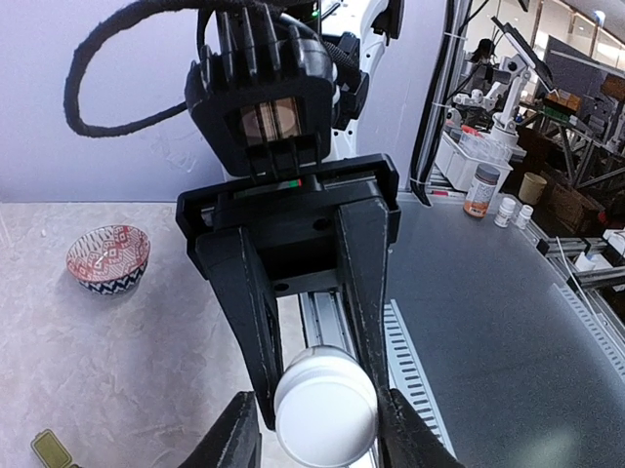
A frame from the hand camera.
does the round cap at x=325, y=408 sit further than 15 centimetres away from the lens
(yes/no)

No

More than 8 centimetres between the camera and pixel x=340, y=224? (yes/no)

Yes

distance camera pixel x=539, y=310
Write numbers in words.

Forty-seven centimetres

